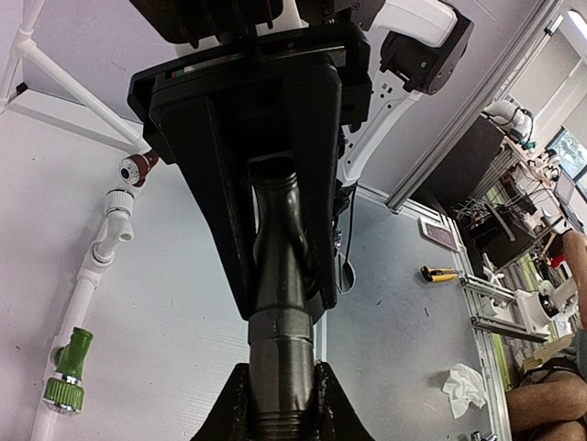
Input: Kindly provide the distance between the spot at pixel (551,236) and the spot at pixel (399,104). Give it in millimeters. Format: JSON
Output: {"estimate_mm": 4437}
Input: How far are the spot at pixel (213,28) and the spot at pixel (458,288) from each other? Give it in millimeters. Format: JSON
Output: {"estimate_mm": 818}
Input: Would the spot at pixel (458,288) be more than 300 mm from the camera in this shot? Format: JSON
Output: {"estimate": true}
Input: Estimate the distance from the camera to the spot at pixel (175,236). Give it in millimeters. Format: JSON
Output: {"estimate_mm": 500}
